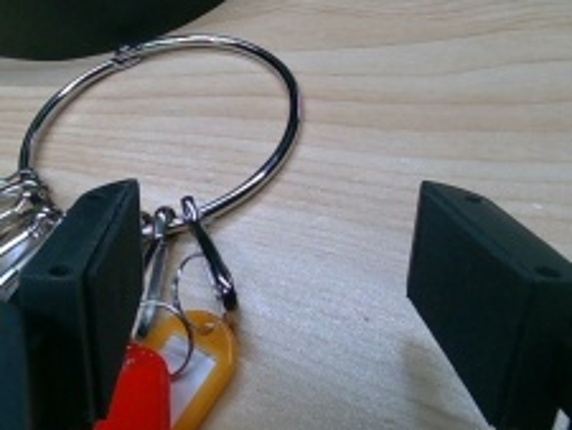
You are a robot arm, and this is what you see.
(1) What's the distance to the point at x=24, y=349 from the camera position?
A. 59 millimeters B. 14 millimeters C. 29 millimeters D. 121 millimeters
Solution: A. 59 millimeters
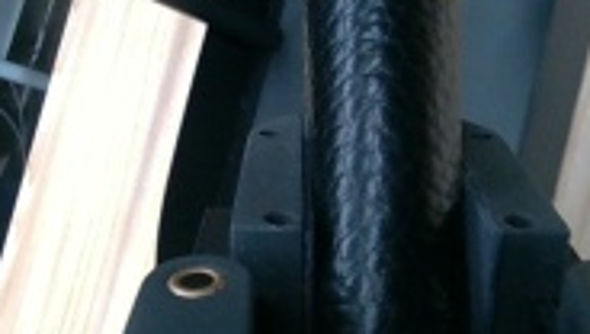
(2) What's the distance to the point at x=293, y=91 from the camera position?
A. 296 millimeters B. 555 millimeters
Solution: A. 296 millimeters
